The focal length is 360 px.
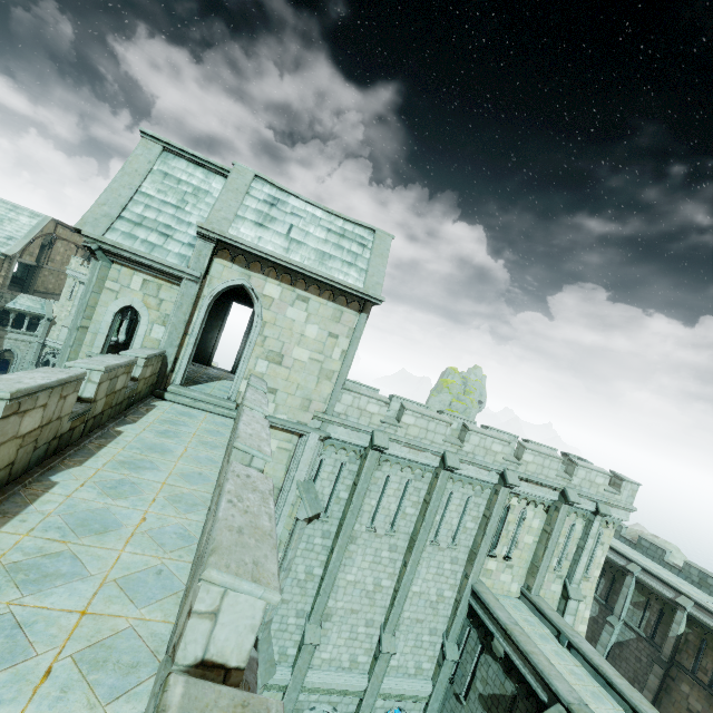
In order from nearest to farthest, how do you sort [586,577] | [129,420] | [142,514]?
1. [142,514]
2. [129,420]
3. [586,577]

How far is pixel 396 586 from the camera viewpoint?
1550 centimetres

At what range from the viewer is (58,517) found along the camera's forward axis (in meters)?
4.99

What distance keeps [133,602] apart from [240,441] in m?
2.25

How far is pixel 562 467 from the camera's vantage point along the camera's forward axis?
21.5 meters

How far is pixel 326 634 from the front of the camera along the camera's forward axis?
14.8 m

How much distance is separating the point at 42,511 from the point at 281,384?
8741mm

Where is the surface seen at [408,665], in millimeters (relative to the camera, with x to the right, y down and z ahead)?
(2303, 13746, 15852)

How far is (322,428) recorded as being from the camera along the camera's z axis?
46.0 feet

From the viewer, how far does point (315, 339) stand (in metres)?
13.7

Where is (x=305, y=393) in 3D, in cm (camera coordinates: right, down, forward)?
(-196, 144, 1379)

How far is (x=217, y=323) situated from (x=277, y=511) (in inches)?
406

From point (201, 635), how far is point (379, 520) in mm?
13675

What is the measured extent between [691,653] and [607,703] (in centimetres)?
2012

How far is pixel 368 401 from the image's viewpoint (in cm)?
1447

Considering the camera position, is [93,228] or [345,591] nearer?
[93,228]

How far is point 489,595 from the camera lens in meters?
15.6

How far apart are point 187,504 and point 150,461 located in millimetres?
1707

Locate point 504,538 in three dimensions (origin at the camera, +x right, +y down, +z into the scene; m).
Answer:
(7.06, 8.72, 17.06)

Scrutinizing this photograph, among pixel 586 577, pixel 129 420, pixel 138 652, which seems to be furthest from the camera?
pixel 586 577

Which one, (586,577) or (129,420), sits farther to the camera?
(586,577)

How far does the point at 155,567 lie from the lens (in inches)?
185

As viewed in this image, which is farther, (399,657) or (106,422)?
(399,657)
